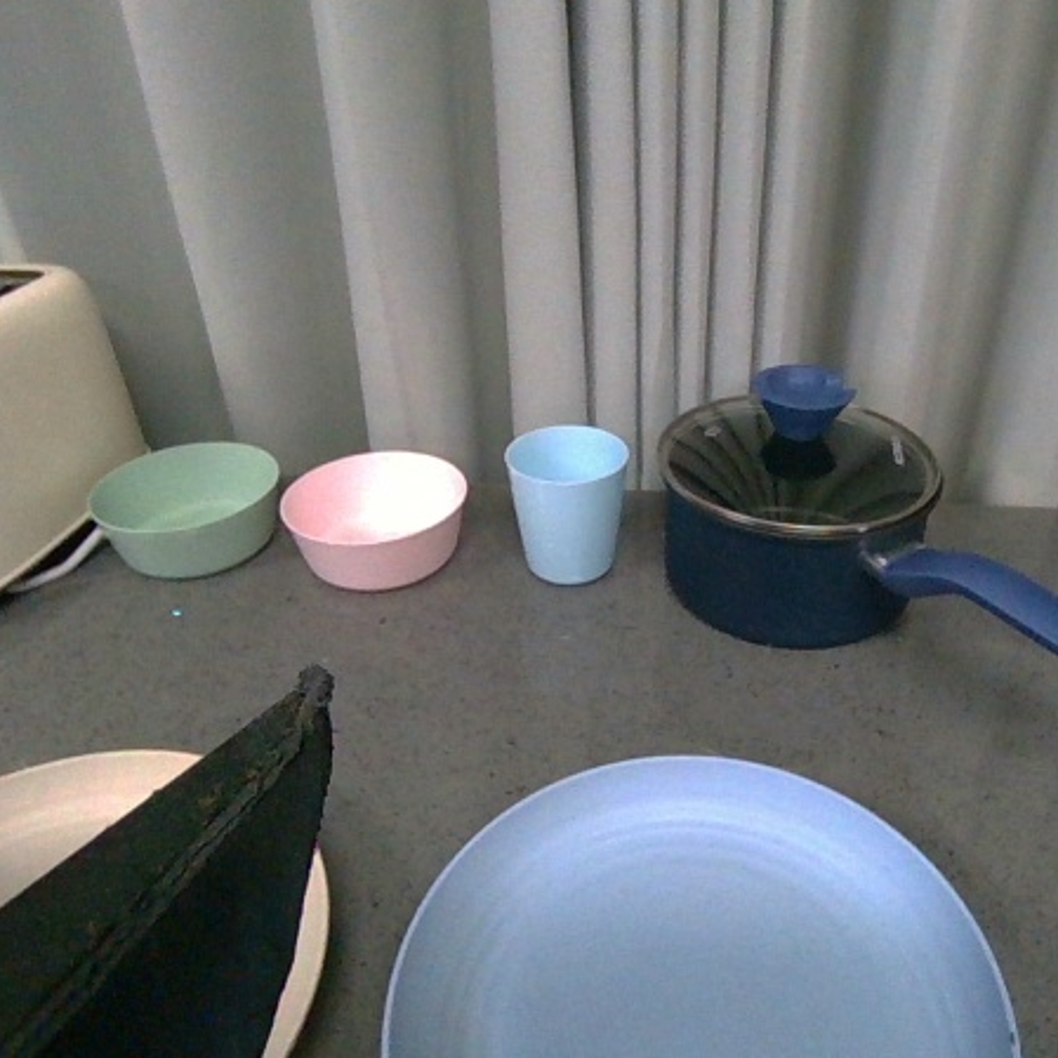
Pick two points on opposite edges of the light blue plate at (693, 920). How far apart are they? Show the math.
Real size: about 21.0 cm
Opposite edges: (418, 907), (967, 907)
Size in the image = 967 - 418 = 549 px
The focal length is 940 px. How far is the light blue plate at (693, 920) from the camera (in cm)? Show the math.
Distance = focal length * real size / size in the image = 940 * 21.0 / 549 = 36.0 cm
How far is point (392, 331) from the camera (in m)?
0.63
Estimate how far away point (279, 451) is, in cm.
70.4
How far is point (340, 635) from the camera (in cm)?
55.0
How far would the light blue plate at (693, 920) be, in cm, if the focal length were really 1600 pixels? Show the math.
Distance = focal length * real size / size in the image = 1600 * 21.0 / 549 = 61.2 cm
